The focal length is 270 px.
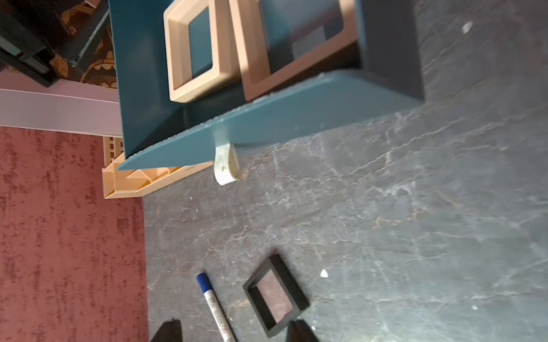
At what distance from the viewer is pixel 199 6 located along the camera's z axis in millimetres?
204

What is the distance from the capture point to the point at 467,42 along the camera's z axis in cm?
24.1

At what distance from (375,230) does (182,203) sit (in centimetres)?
37.0

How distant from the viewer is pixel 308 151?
331 mm

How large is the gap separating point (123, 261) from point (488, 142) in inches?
28.78

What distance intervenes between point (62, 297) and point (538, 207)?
77.0 centimetres

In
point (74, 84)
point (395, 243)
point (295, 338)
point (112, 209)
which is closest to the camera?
point (295, 338)

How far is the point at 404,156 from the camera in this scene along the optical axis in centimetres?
26.6

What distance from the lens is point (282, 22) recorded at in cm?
16.2

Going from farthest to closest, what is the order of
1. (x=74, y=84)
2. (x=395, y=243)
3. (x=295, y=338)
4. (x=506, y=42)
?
(x=74, y=84)
(x=395, y=243)
(x=506, y=42)
(x=295, y=338)

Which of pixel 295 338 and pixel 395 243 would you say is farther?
pixel 395 243

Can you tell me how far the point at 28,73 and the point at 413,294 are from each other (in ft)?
1.178

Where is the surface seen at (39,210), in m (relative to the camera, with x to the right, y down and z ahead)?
(-0.530, 0.082, 0.523)

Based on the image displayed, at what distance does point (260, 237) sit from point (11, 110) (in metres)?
0.360

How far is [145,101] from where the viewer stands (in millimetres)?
203

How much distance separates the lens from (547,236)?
0.210m

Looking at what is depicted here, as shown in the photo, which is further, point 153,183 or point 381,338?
point 153,183

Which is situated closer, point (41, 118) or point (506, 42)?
point (506, 42)

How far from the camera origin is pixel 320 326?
0.312m

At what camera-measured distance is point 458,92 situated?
0.243 meters

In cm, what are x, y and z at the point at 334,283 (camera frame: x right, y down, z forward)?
(6.3, 11.5, 30.3)

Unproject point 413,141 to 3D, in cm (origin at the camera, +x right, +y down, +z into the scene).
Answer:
(11.9, -2.3, 26.2)

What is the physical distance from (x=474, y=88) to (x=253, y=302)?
1.021ft
